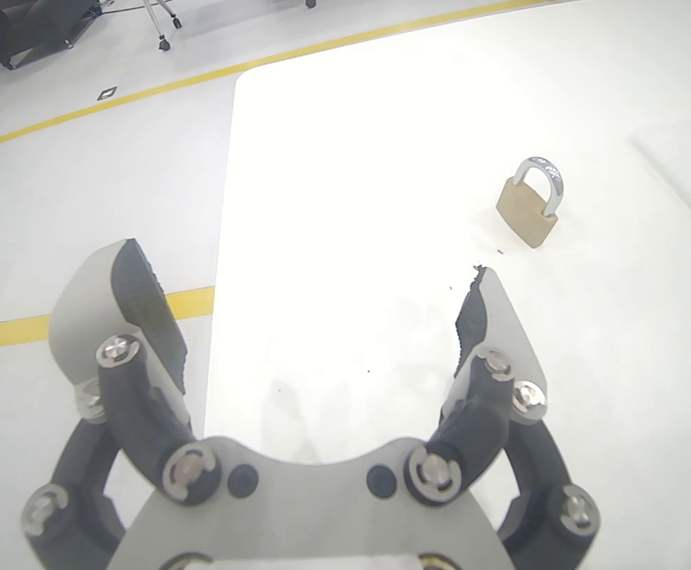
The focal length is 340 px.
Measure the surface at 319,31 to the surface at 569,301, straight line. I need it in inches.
About 92.0 inches, straight-line.
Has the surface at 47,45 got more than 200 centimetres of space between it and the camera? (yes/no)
Yes
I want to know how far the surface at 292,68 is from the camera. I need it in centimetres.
42.4 centimetres or so.
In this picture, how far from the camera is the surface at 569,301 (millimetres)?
237 millimetres or so.
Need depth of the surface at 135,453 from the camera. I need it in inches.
Close to 2.6 inches.
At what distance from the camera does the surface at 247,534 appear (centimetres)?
Maybe 5.6 centimetres.
